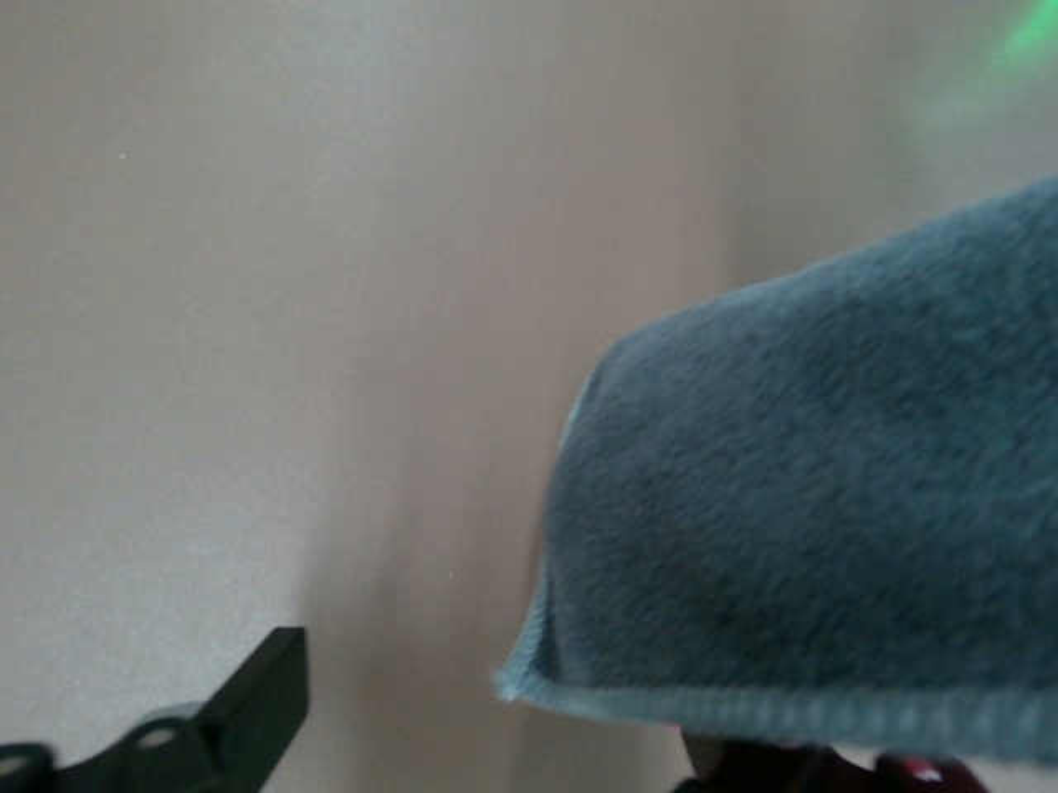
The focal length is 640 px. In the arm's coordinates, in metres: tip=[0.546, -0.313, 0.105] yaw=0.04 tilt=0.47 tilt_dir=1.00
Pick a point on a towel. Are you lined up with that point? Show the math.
Towel: pixel (802, 511)
Spot straight below the gripper: (439, 627)
Offset right in the image ≈ 0.044 m
Offset up in the image ≈ 0.026 m
Image right, in the arm's axes = (cos(yaw), sin(yaw)) = (cos(0.04), sin(0.04)) = (0.999, 0.040)
Image up, in the arm's axes = (-sin(yaw), cos(yaw)) = (-0.040, 0.999)
Move = offset right × image right + offset up × image up = 0.044 × (0.999, 0.040) + 0.026 × (-0.040, 0.999) = (0.043, 0.028) m
New position = tip + move = (0.546, -0.313) + (0.043, 0.028) = (0.589, -0.285) m
Length of the move = √(0.043² + 0.028²) = 0.051 m
Lined up (within 0.02 m)? 0.051 ≥ 0.02, so no
